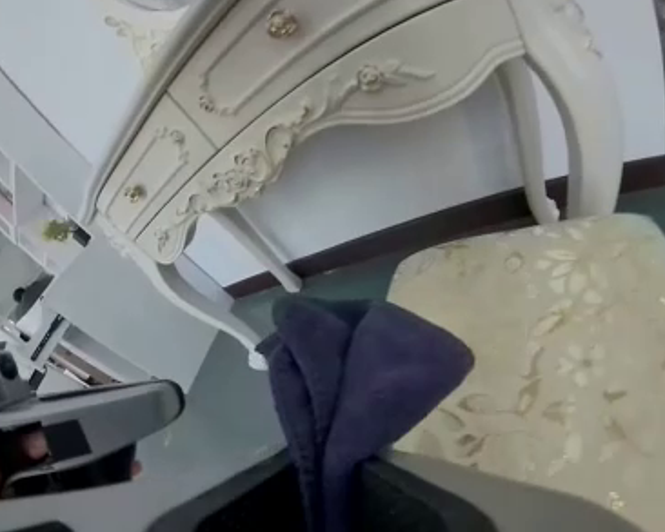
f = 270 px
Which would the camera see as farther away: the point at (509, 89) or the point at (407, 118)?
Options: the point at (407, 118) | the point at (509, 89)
the point at (509, 89)

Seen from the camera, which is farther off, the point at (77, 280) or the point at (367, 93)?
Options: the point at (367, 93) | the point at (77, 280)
the point at (77, 280)

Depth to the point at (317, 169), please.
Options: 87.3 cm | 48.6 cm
87.3 cm

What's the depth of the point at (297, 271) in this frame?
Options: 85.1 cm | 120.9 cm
120.9 cm

